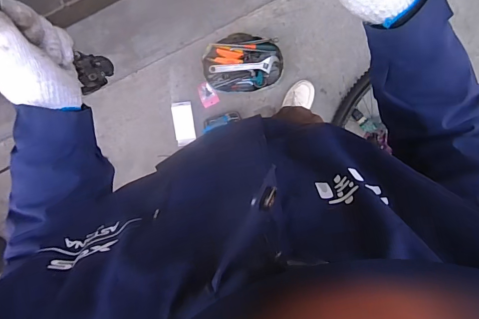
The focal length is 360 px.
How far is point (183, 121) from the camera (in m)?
1.44
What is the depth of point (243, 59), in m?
1.38
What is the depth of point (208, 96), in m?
1.44
